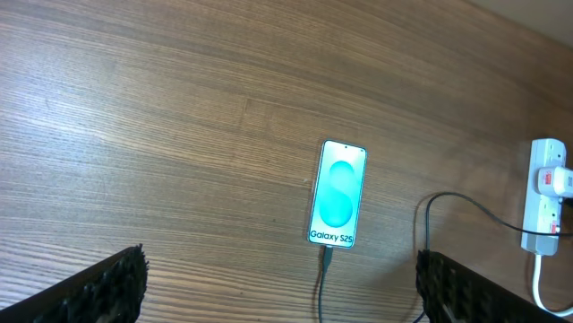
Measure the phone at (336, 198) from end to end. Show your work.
Physical size ≈ 14.5 cm
Opposite edges: (330, 245), (344, 144)
Apparent size = √((344 − 330)² + (245 − 144)²) = 102 px
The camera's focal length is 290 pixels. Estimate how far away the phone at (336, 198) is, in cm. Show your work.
Distance = focal length × physical size ÷ apparent size = 290 × 14.5 ÷ 102 = 41.2 cm
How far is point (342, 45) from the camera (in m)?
0.443
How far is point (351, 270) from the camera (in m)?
0.421
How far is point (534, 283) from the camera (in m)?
0.508
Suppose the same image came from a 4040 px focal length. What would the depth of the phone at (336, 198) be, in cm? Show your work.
Distance = focal length × physical size ÷ apparent size = 4040 × 14.5 ÷ 102 = 574.3 cm
